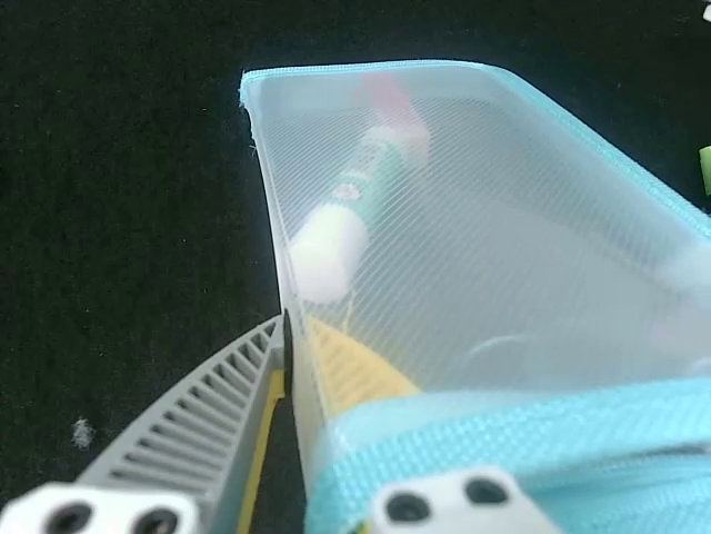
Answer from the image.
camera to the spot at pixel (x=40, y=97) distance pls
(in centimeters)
22.2 cm
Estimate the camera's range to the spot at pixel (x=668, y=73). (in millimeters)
256 mm
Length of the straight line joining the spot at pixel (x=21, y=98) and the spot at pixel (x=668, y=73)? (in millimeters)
308 mm
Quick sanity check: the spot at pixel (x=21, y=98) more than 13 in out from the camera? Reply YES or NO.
NO
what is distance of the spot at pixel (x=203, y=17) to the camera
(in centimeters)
23.1 cm
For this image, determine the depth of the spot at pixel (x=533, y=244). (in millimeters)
208 mm
